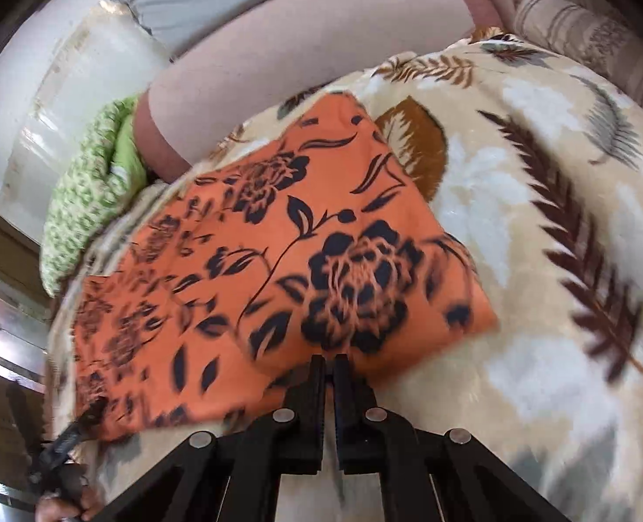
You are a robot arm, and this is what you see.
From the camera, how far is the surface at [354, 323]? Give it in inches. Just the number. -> 4.9
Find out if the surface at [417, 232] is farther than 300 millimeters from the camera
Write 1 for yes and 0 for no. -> 0
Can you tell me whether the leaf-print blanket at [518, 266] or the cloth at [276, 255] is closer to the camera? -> leaf-print blanket
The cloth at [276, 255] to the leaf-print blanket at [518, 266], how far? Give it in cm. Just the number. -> 14.5
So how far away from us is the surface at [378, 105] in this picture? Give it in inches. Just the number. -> 10.1
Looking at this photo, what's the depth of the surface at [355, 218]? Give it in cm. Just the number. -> 15.3
